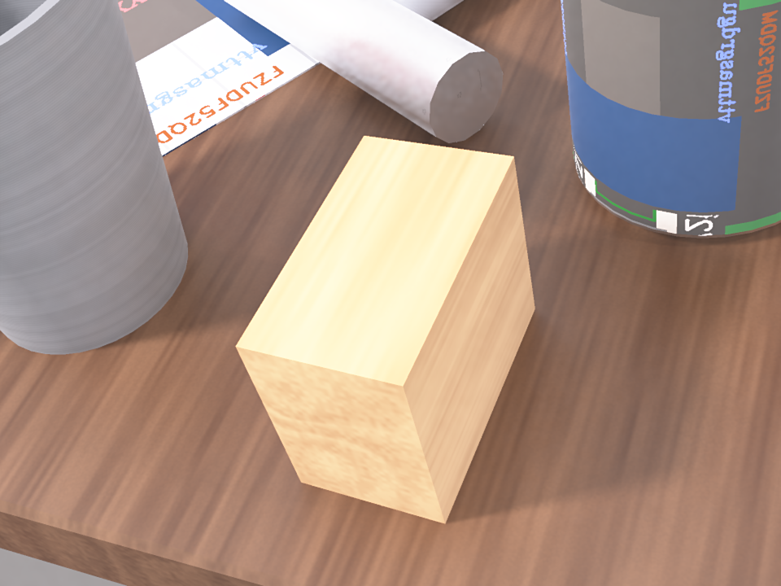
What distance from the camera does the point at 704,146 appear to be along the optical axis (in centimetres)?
23.3

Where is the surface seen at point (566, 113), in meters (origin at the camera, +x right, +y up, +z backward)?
(0.050, 0.050, -0.299)

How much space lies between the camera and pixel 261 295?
0.904ft

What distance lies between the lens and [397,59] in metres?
0.290

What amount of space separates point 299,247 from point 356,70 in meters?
0.106

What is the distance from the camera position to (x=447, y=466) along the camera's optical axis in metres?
0.216

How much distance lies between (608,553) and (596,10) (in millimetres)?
111

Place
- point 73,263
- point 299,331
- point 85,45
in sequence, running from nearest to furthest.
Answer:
point 299,331, point 85,45, point 73,263

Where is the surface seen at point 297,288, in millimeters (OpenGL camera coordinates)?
(-18, 1, -206)

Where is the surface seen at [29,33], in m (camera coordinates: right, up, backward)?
(-0.070, 0.050, -0.205)

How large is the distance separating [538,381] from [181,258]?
4.06 inches

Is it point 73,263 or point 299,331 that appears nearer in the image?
point 299,331

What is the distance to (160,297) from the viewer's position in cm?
27.7

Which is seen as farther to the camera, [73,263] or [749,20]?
[73,263]

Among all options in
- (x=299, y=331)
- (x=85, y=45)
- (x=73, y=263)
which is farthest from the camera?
(x=73, y=263)

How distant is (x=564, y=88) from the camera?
307 mm

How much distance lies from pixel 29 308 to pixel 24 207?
36 millimetres

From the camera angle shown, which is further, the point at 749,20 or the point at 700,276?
the point at 700,276

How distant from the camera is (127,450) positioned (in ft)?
0.822

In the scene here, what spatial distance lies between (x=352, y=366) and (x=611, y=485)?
6.6cm

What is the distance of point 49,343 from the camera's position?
0.889 feet

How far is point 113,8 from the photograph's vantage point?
0.231 metres

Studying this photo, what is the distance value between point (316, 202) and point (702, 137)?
109mm
